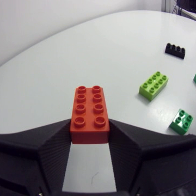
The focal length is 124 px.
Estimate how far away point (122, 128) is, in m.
0.071
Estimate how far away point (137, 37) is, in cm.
39.0
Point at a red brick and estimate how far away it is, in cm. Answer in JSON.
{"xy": [90, 114], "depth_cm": 10.7}
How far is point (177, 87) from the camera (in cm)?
21.5
